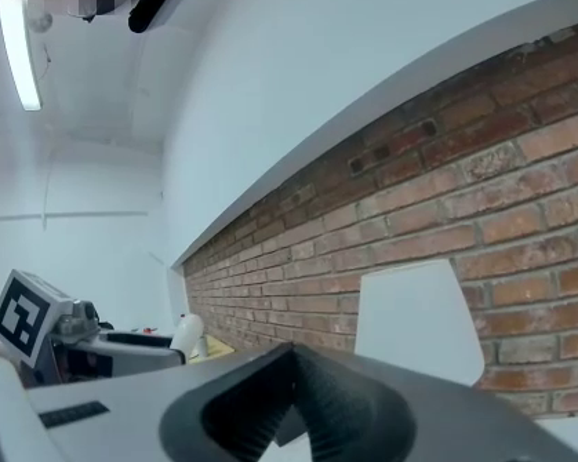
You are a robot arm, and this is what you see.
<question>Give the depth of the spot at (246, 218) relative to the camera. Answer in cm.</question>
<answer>The distance from the camera to the spot at (246, 218) is 95.9 centimeters.</answer>
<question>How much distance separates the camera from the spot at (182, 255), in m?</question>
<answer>The depth of the spot at (182, 255) is 1.538 meters.</answer>
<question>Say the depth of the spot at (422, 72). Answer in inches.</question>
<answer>The range from the camera to the spot at (422, 72) is 10.8 inches.</answer>
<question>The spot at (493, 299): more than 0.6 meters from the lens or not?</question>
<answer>no</answer>
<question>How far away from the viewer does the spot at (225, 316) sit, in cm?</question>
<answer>Seen from the camera, the spot at (225, 316) lies at a depth of 120.3 centimeters.</answer>
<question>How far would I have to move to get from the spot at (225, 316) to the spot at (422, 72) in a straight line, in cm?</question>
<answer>The distance of the spot at (225, 316) from the spot at (422, 72) is about 137.3 centimeters.</answer>
